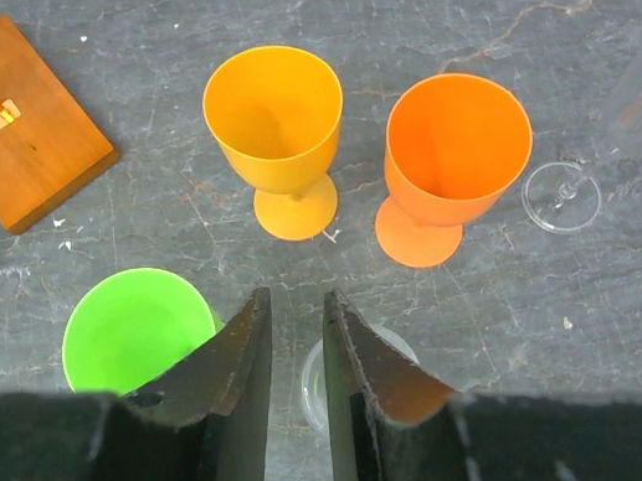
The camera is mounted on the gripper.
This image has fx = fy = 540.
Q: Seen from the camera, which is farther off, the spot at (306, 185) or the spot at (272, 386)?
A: spot at (272, 386)
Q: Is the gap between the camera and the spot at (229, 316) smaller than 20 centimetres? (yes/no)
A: No
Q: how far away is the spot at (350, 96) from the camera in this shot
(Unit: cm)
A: 51.1
